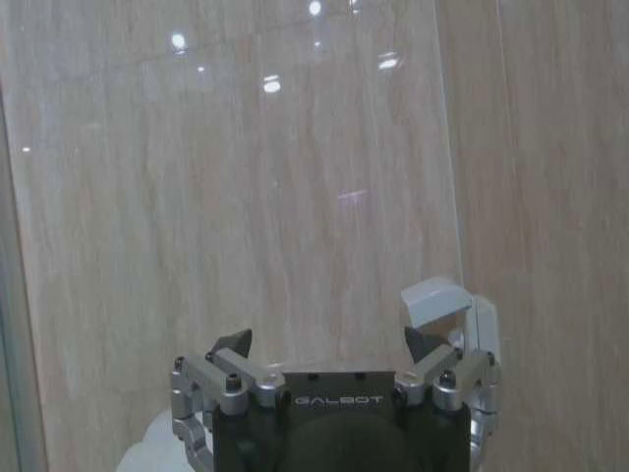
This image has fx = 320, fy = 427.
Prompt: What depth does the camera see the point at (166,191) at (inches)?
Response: 26.2 inches

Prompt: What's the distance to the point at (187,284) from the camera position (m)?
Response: 0.656 meters

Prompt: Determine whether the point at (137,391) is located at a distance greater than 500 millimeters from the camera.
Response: Yep

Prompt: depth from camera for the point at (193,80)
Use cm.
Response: 66.3 centimeters

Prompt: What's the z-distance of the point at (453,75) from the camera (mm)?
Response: 572 millimeters

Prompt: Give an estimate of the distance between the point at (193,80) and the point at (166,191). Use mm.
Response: 182 millimeters

